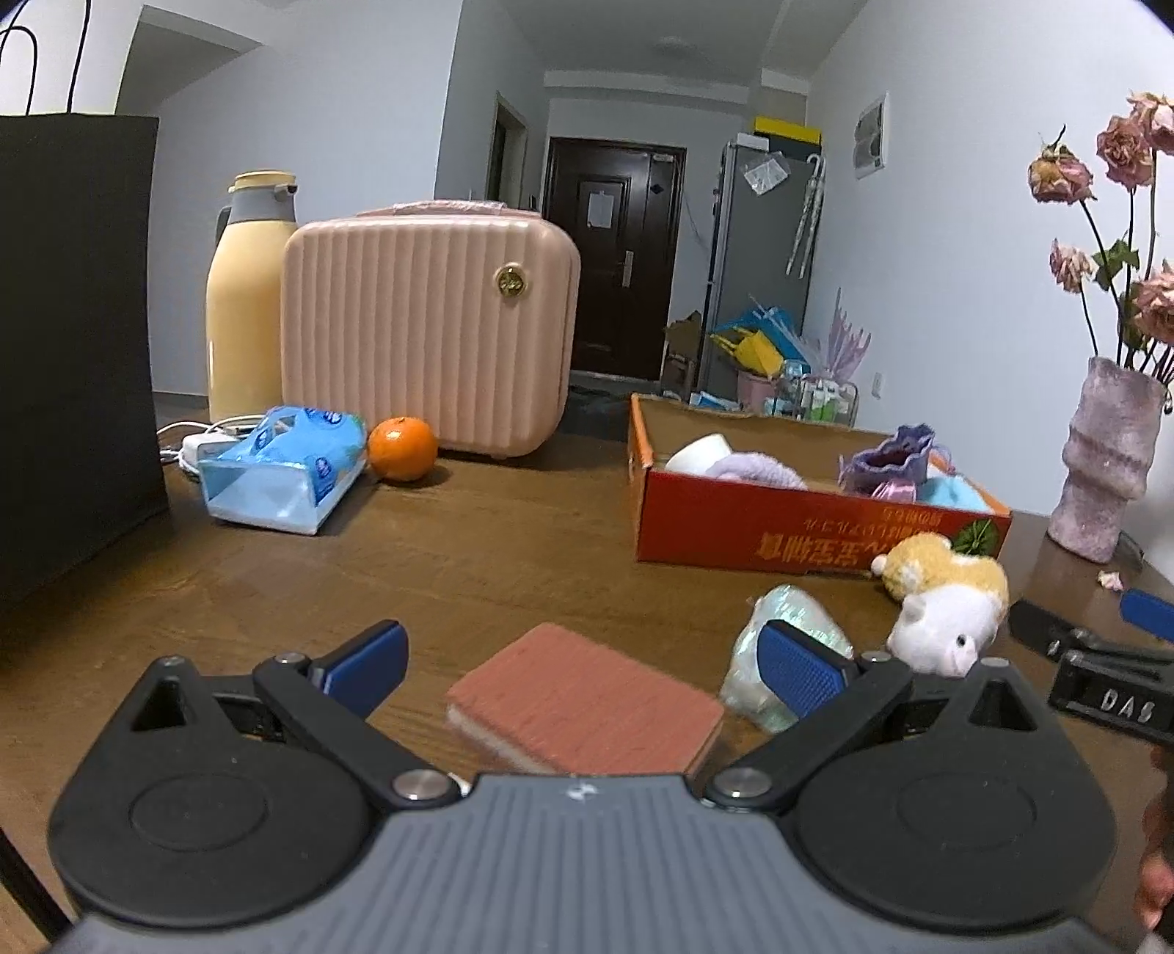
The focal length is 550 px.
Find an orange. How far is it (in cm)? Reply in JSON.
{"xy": [402, 448], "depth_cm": 45.5}
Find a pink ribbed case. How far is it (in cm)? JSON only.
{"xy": [430, 323], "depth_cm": 48.4}
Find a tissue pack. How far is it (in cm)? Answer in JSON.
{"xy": [283, 467], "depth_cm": 34.8}
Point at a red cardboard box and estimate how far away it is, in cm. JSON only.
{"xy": [800, 536], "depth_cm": 37.4}
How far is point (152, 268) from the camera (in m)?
2.667
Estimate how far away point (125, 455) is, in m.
0.312
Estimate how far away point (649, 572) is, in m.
0.379
